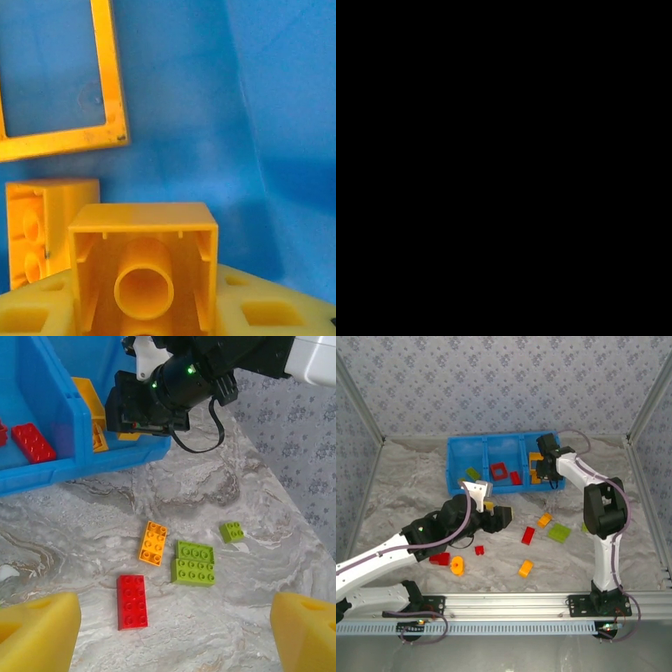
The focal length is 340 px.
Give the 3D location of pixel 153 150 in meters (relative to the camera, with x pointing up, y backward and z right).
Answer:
(0.008, -0.147, -0.006)

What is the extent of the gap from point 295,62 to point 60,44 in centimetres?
9.7

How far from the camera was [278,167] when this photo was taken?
0.127 m

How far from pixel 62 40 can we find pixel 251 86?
0.083 metres

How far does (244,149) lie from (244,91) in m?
0.025

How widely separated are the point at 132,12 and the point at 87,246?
0.358ft

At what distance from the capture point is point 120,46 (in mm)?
144

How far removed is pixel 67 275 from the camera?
0.084 m

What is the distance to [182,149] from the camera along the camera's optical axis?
0.148m

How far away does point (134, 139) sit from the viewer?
0.147 meters

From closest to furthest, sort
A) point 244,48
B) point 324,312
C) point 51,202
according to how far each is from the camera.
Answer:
point 324,312, point 51,202, point 244,48

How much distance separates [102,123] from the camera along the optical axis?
14.7 cm

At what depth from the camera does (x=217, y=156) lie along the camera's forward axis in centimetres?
14.8

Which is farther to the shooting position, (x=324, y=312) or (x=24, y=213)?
(x=24, y=213)

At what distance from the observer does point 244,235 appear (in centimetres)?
15.0

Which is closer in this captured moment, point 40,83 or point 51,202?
point 51,202

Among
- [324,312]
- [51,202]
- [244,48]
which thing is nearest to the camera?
[324,312]

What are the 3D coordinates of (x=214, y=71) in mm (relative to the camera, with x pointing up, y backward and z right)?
(42, -146, 20)

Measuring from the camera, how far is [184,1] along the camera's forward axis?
0.144 metres

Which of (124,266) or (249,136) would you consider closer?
(124,266)

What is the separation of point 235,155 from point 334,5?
0.261 ft

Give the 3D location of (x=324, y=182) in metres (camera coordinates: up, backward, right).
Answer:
(-0.004, -0.097, 0.043)

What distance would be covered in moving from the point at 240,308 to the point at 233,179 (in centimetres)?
8.3
